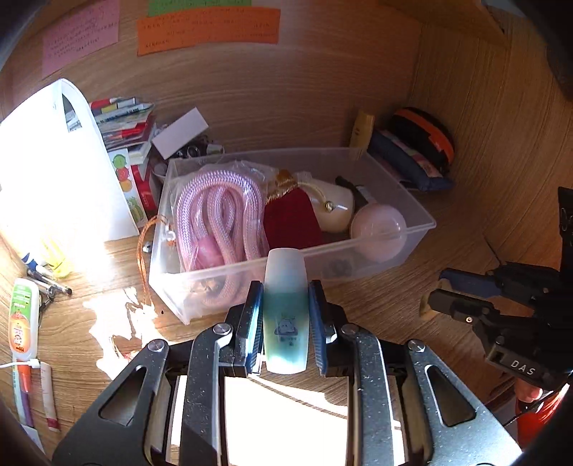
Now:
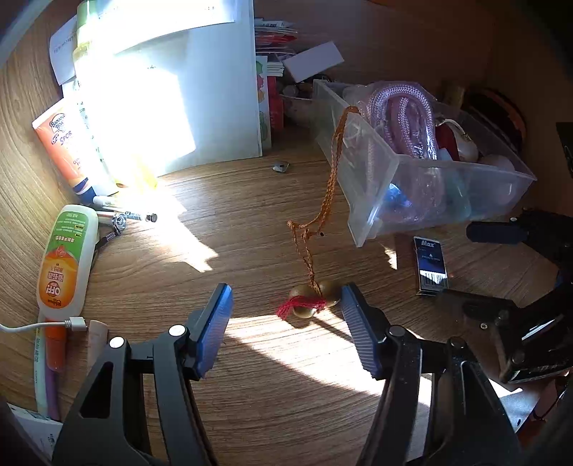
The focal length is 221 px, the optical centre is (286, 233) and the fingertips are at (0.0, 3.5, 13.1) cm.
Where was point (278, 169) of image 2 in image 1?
[145, 249]
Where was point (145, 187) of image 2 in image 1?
[65, 264]
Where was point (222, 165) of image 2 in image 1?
[115, 243]
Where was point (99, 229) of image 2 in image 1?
[40, 296]
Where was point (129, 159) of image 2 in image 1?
[51, 244]
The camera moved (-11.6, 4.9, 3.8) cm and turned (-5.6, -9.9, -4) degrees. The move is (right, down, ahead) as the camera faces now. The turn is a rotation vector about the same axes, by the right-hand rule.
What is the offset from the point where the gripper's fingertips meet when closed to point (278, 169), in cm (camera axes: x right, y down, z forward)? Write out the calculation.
Match in image 1: (145, 249)
Lens distortion: too large to triangulate
Estimated depth ≈ 20.9 cm
Right of the camera ≈ -0.8 cm
Down from the camera ≈ -6.2 cm
From the fingertips = (right, down, depth) - fingertips = (-0.8, -6.2, 20.9) - (0.0, 3.5, 13.1) = (-0.8, -9.7, 7.8) cm
Is that point where the fingertips would close? no
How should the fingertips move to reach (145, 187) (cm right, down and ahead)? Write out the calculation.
Match in image 1: (65, 264)
Lens distortion: too large to triangulate
Estimated depth ≈ 19.2 cm
Right of the camera ≈ -14.7 cm
Down from the camera ≈ -4.8 cm
From the fingertips = (right, down, depth) - fingertips = (-14.7, -4.8, 19.2) - (0.0, 3.5, 13.1) = (-14.7, -8.3, 6.1) cm
Is that point where the fingertips would close? no
